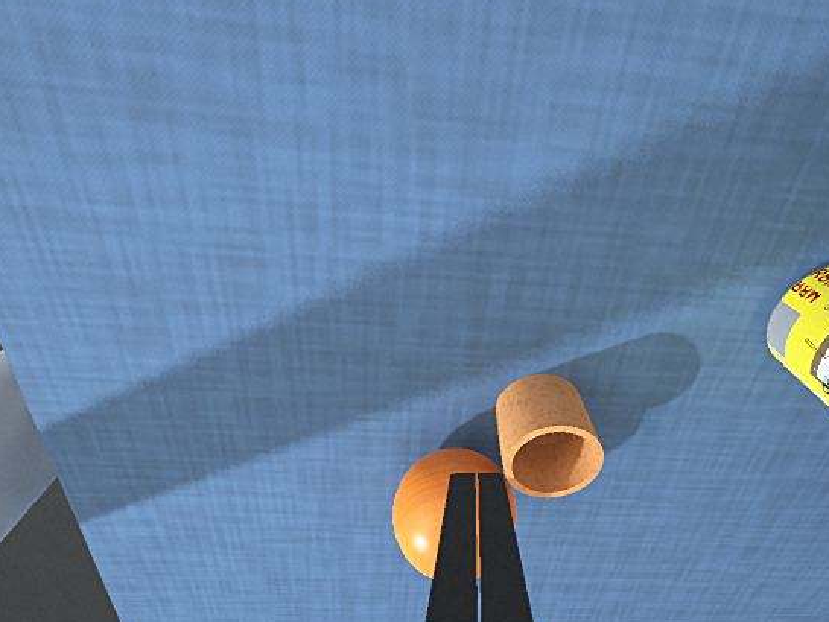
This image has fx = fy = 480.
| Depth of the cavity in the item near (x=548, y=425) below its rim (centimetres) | 2.8 centimetres |
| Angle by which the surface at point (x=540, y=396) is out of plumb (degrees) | 1° |
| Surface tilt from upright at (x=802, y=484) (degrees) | 90° |
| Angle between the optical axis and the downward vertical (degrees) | 30° |
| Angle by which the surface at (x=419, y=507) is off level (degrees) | 64° |
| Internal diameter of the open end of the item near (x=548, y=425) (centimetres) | 3.6 centimetres |
